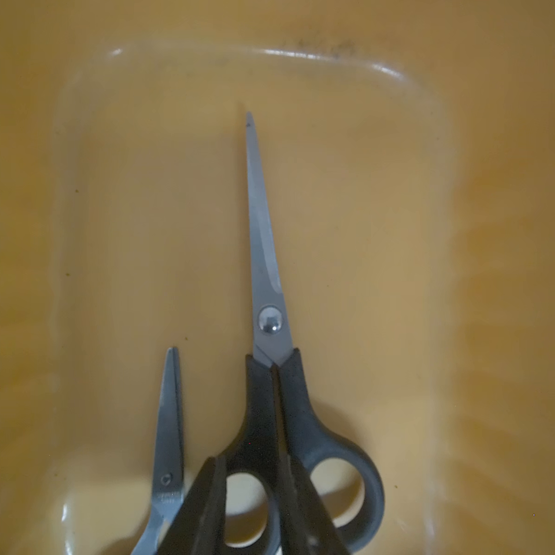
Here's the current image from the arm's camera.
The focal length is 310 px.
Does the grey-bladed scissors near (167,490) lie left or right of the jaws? left
